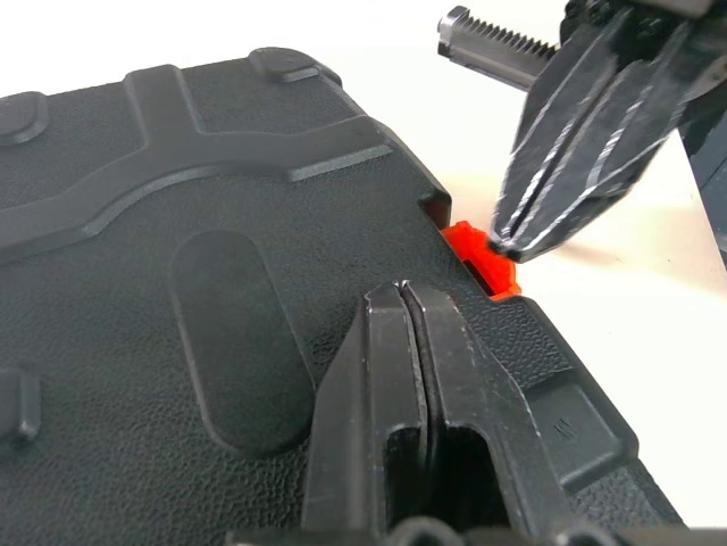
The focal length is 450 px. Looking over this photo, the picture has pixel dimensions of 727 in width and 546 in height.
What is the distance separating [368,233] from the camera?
116 millimetres

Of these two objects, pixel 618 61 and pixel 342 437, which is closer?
pixel 342 437

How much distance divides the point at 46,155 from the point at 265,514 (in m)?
0.12

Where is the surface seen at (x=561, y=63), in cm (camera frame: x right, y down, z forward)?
(4.7, -4.9, 10.5)

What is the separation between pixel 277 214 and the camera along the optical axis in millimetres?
119

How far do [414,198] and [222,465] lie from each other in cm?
8.2

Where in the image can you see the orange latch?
(484, 256)

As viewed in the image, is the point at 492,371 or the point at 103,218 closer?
the point at 492,371

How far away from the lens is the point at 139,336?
0.10 metres

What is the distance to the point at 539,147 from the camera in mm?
93

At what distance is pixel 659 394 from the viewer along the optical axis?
0.15 metres

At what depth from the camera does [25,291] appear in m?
0.10

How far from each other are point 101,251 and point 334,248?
58mm

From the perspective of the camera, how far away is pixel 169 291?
0.10 m

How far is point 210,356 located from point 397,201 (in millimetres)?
63

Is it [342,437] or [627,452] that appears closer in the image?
[342,437]

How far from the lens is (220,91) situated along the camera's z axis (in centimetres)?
15.4

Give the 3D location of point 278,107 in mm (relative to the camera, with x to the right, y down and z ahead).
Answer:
(-27, -55, 150)
